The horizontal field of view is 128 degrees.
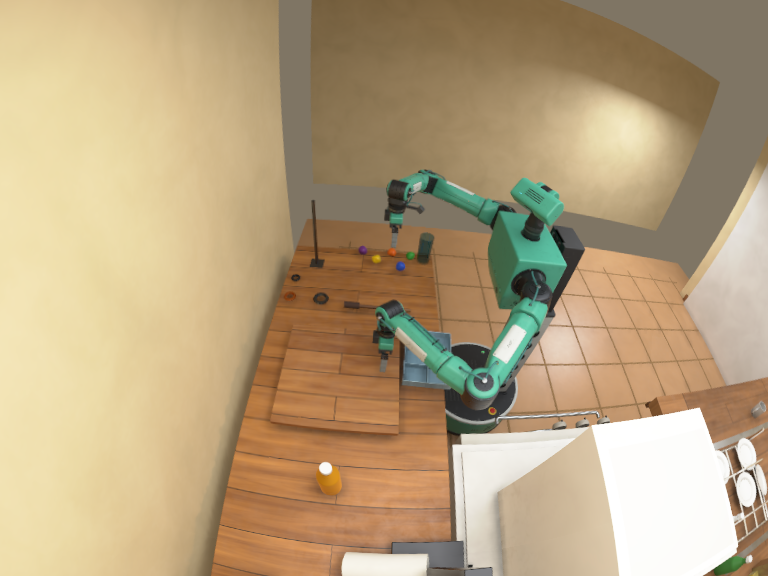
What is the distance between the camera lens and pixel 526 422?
6.678 feet

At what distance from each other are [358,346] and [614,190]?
4.42 meters

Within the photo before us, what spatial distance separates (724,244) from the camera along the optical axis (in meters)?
2.37

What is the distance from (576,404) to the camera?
6.991 feet

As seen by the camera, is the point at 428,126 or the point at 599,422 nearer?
the point at 599,422

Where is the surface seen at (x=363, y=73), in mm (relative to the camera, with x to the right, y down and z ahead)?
(-214, -2242, 3111)

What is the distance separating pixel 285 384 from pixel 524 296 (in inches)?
33.98

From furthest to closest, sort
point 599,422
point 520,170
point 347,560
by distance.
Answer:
1. point 520,170
2. point 599,422
3. point 347,560

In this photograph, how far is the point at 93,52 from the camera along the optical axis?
1.049 feet

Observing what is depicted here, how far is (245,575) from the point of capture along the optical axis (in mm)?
685

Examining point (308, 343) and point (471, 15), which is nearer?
point (308, 343)

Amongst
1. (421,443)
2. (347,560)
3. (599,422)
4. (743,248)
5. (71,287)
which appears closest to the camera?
(71,287)

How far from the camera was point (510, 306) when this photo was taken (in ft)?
4.30

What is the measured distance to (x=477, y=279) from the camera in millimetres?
3010

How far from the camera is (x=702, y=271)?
2.77 meters

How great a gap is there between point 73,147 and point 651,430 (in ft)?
3.98

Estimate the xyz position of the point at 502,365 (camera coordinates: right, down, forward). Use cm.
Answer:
(33.3, 21.8, 91.1)

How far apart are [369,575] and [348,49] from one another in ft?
12.84

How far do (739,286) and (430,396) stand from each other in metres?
3.61

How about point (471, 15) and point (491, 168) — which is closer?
point (471, 15)

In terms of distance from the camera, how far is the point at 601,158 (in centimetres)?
354.8

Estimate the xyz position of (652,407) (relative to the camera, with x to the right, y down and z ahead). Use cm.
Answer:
(124.0, 55.2, 118.1)

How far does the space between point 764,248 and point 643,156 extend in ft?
6.95
